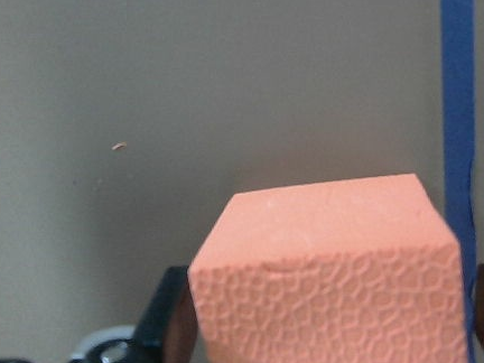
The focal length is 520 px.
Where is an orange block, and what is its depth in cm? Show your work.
Location: (326, 285)
Opposite edges: (198, 320), (462, 298)
Size in the image = sqrt((462 - 198)**2 + (320 - 298)**2) = 265 px
True size ~ 6.0 cm
Depth = focal length * true size / size in the image = 520 * 6.0 / 265 = 11.8 cm
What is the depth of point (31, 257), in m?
0.173
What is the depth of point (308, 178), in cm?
16.9
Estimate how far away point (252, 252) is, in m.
0.119
